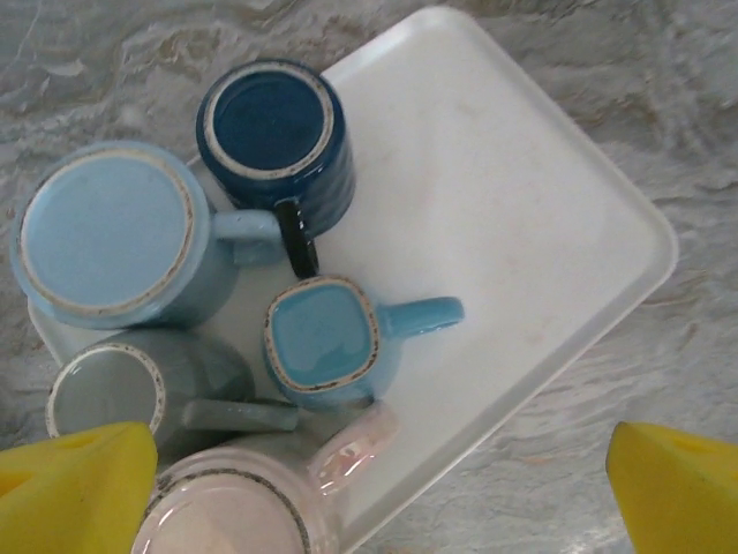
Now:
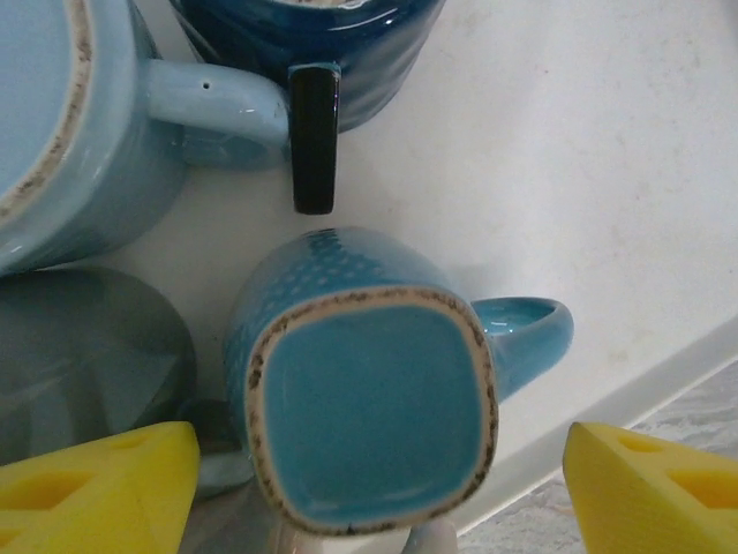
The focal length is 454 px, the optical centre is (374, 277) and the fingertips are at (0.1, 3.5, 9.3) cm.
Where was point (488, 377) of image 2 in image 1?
[369, 309]
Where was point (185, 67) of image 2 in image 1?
[228, 213]
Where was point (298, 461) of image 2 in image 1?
[289, 357]
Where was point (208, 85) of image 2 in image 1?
[239, 219]
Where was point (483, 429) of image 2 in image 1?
[371, 332]
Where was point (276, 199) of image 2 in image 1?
[288, 278]
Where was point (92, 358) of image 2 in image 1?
[198, 357]
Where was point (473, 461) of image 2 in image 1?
[369, 349]
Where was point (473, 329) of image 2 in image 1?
[358, 289]
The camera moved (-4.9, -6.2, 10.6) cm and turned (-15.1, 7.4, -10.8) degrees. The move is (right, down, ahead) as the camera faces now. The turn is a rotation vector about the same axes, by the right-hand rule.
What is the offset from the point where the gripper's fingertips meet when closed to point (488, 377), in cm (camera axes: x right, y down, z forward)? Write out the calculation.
Same point in image 1: (369, 309)
Lens distortion: small
Without the rotation = (369, 309) rotated by (15.1, -7.4, 10.8) degrees = (315, 181)
Shift in y = 181 - 377 = -196 px
Pixels from centre = 181 - 277 = -96 px
Depth = (focal length * move down - pixels from centre * move ahead) / shift = (454 * (-6.2) - (-96) * 10.6) / (-196) = (-2814.8 - (-1017.6)) / (-196) = -1797.2 / (-196) = 9.2 cm
Right of the camera = (x - centre x) * depth / focal length = (488 - 374) * 9.2 / 454 = 2.3 cm
Down from the camera = (y - centre y) * depth / focal length = (377 - 277) * 9.2 / 454 = 2.0 cm
From the fingertips = (right, down, depth) - fingertips = (2.3, 2.0, 9.2) - (0.1, 3.5, 9.3) = (2.2, -1.5, -0.1) cm
Between the fingers? maybe
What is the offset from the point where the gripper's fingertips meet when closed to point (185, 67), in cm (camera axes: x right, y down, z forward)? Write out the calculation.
Same point in image 1: (228, 213)
Lens distortion: small
Without the rotation = (228, 213) rotated by (15.1, -7.4, 10.8) degrees = (173, 39)
Shift in y = 39 - 67 = -28 px
Pixels from centre = 39 - 277 = -238 px
Depth = (focal length * move down - pixels from centre * move ahead) / shift = (454 * (-6.2) - (-238) * 10.6) / (-28) = (-2814.8 - (-2522.8)) / (-28) = -292 / (-28) = 10.4 cm
Right of the camera = (x - centre x) * depth / focal length = (185 - 374) * 10.4 / 454 = -4.3 cm
Down from the camera = (y - centre y) * depth / focal length = (67 - 277) * 10.4 / 454 = -4.8 cm
From the fingertips = (right, down, depth) - fingertips = (-4.3, -4.8, 10.4) - (0.1, 3.5, 9.3) = (-4.4, -8.3, 1.1) cm
Between the fingers? no
